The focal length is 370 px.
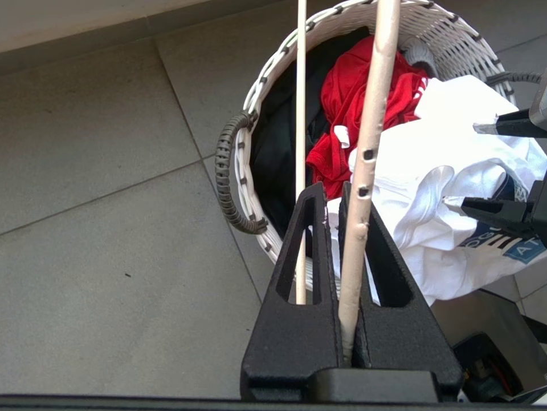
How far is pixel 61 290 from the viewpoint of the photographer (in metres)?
0.666

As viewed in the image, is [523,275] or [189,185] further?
[523,275]

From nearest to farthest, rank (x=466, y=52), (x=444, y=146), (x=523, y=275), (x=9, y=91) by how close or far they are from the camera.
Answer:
(x=444, y=146)
(x=466, y=52)
(x=9, y=91)
(x=523, y=275)

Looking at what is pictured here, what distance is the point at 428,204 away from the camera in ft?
1.145

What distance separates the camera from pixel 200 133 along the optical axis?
705 millimetres

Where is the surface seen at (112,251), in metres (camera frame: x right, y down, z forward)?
(-0.285, 0.082, 0.680)

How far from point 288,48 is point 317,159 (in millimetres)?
122

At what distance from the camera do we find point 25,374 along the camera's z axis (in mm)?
660

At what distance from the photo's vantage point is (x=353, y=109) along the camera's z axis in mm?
417

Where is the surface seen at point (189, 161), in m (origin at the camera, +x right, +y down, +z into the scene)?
(-0.155, -0.081, 0.703)

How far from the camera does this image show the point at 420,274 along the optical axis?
39.0cm

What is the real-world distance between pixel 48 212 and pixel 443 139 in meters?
0.629

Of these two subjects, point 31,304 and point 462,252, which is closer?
point 462,252

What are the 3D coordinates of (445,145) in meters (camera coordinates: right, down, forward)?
(0.169, -0.059, 0.354)

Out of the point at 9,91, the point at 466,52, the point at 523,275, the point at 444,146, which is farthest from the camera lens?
the point at 523,275

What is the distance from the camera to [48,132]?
2.141ft

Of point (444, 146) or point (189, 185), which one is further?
point (189, 185)

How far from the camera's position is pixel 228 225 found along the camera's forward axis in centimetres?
72.0

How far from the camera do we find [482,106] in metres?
0.405

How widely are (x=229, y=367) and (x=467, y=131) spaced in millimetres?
608

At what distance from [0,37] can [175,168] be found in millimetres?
299

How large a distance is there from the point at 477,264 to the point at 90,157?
2.054 ft

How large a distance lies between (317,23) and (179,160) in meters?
0.387
